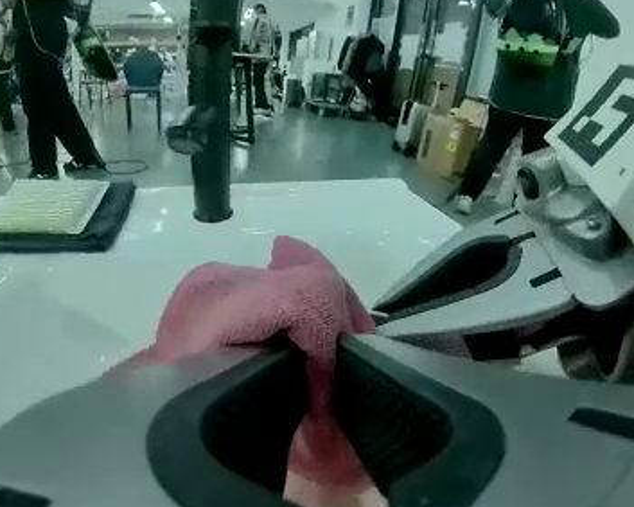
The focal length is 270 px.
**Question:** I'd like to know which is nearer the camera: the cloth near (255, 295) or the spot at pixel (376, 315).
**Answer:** The nearer one is the cloth near (255, 295).

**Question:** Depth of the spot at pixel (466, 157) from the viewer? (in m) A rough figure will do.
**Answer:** Somewhere near 2.15 m.

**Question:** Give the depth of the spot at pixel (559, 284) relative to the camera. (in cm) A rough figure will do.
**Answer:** The spot at pixel (559, 284) sits about 9 cm away.

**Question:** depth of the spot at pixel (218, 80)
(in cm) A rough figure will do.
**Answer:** Approximately 20 cm.

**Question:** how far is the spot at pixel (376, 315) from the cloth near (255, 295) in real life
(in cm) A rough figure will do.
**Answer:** Around 8 cm.

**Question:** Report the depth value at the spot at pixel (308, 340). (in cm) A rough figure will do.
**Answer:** It's 10 cm away.

